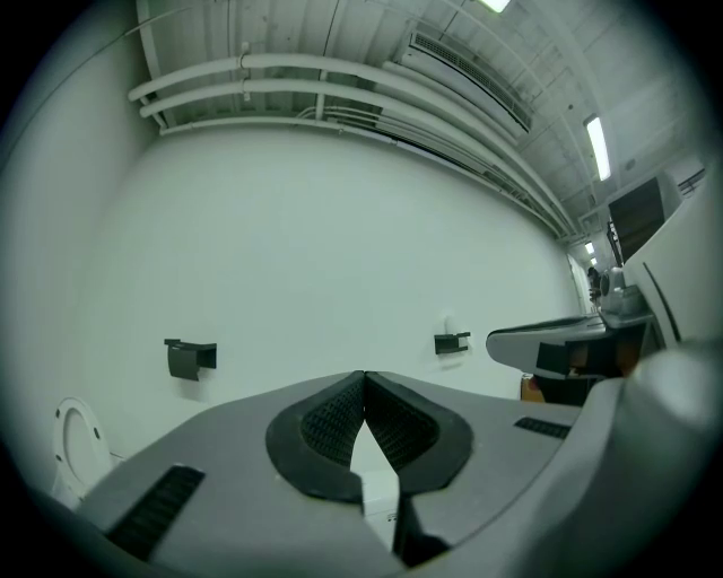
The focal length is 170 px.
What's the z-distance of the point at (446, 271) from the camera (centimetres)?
100.1 centimetres, roughly.

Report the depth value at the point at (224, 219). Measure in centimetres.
The point at (224, 219) sits about 66.0 centimetres away.

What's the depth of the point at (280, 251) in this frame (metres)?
0.717 metres from the camera.

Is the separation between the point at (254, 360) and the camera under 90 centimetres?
Yep

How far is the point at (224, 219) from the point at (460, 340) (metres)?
1.395 metres or so.

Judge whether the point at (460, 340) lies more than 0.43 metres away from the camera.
Yep

